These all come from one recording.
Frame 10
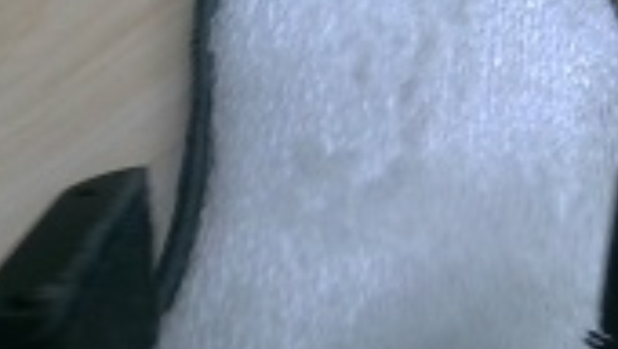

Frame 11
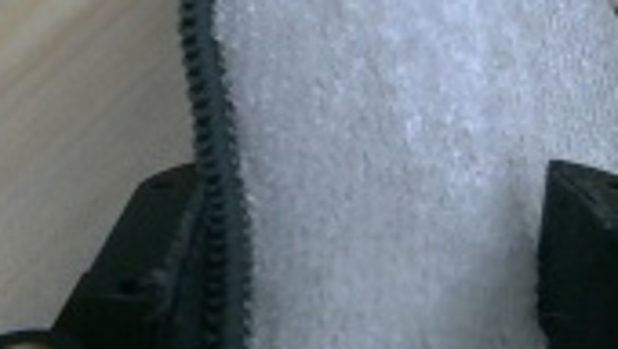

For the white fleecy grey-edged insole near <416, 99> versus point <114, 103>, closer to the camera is the white fleecy grey-edged insole near <416, 99>.
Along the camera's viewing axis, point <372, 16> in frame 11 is 11.3 centimetres out.
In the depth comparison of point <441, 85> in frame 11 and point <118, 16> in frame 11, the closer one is point <441, 85> in frame 11.
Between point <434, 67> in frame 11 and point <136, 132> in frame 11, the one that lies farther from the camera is point <136, 132> in frame 11.
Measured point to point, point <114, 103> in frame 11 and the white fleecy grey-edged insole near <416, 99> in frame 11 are 6.5 centimetres apart.
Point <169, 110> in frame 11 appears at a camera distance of 15.0 centimetres.
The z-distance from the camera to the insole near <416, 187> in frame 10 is 14.9 centimetres.
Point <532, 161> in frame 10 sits 15.3 centimetres from the camera.
